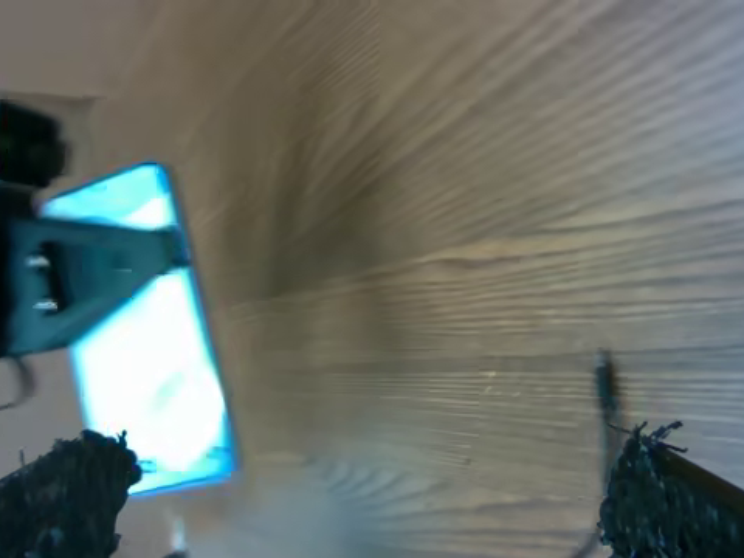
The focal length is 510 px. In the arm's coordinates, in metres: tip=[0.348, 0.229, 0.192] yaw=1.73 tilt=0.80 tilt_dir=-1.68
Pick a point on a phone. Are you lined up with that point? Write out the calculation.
Phone: pixel (143, 355)
Where the gripper would land if lowered straight down: (682, 282)
Gap right in the picture ≈ -0.189 m
Gap up in the picture ≈ -0.043 m
Picture right, in the arm's axes = (cos(yaw), sin(yaw)) = (cos(1.73), sin(1.73)) = (-0.159, 0.987)
Picture up, in the arm's axes = (-sin(yaw), cos(yaw)) = (-0.987, -0.159)
Move = gap right × picture right + gap up × picture up = -0.189 × (-0.159, 0.987) + (-0.043) × (-0.987, -0.159) = (0.072, -0.180) m
Target = tip + move = (0.348, 0.229) + (0.072, -0.180) = (0.420, 0.049) m
Distance to move = √(0.072² + (-0.180)²) = 0.194 m
Lined up (within 0.02 m)? 0.194 ≥ 0.02, so no
